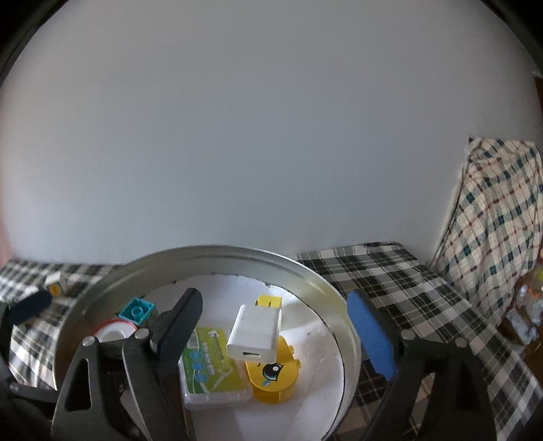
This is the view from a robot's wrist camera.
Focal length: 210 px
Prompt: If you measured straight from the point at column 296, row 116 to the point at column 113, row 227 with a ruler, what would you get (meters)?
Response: 0.355 meters

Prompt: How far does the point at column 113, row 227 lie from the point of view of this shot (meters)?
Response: 0.289 meters

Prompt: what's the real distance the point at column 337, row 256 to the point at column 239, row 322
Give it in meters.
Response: 0.251 meters

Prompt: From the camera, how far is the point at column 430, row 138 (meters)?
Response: 0.313 meters

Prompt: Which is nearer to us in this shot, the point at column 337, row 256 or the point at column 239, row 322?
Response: the point at column 239, row 322

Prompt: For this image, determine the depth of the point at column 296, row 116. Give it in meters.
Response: 0.272 meters

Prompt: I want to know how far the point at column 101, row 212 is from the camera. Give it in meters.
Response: 0.274 meters

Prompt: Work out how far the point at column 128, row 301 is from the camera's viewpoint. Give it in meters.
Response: 0.206 meters

